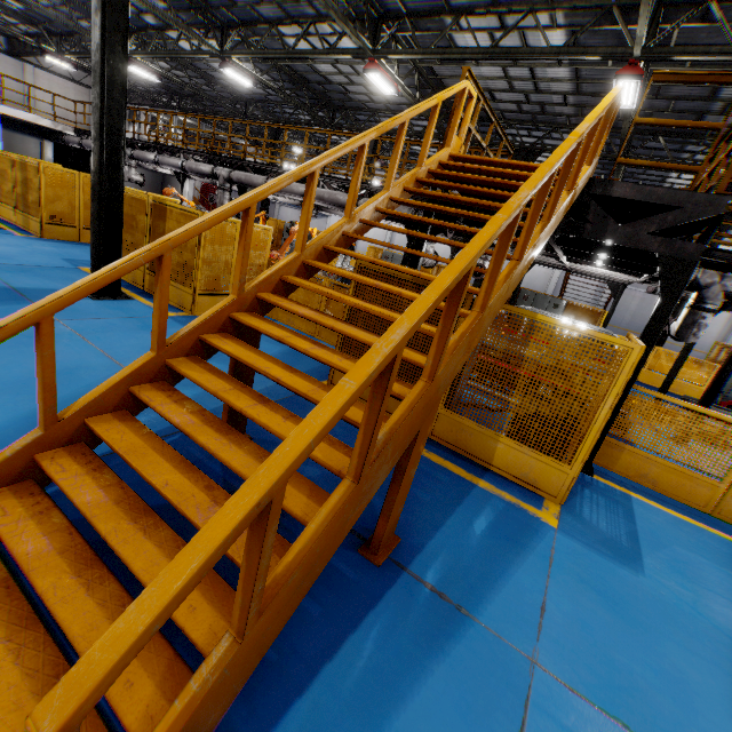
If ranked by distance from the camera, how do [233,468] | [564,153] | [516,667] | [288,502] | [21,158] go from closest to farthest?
[288,502]
[233,468]
[516,667]
[564,153]
[21,158]

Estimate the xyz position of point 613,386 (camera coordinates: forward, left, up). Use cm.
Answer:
(432, -292, -24)

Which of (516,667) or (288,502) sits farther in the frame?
(516,667)

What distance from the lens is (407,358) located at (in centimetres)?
295

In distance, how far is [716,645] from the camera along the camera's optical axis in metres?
3.31

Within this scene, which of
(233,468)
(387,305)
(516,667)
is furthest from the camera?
(387,305)

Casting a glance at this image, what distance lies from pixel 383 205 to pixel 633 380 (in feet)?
14.6

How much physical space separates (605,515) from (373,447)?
4.44 m

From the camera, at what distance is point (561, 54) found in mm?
9312

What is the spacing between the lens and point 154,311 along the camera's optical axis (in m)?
2.99

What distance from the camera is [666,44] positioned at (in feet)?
31.5

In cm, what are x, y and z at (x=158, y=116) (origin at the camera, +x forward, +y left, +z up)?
(1650, 936, 1127)

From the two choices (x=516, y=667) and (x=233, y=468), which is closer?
(x=233, y=468)

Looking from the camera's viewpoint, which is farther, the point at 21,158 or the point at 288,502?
the point at 21,158

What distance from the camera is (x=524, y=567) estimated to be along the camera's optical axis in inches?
142

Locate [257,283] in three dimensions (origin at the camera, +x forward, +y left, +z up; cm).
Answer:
(369, 109, 84)

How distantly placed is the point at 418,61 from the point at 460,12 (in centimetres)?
387

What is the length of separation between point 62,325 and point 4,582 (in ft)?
17.4

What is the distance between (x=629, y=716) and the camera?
2543mm

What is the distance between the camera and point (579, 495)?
517cm

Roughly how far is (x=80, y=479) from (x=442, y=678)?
110 inches

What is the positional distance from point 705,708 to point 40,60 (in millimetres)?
43232

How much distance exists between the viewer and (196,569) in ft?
3.90
